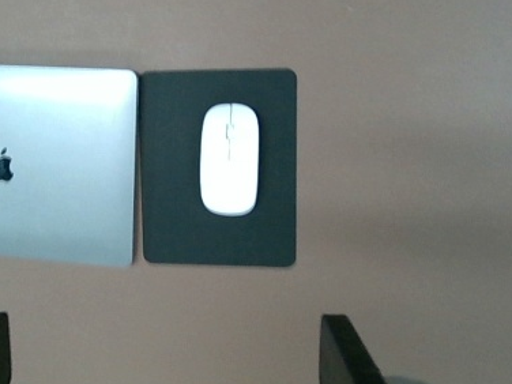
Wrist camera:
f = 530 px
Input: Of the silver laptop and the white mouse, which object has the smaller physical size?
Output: The white mouse.
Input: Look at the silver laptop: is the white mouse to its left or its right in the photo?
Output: Right.
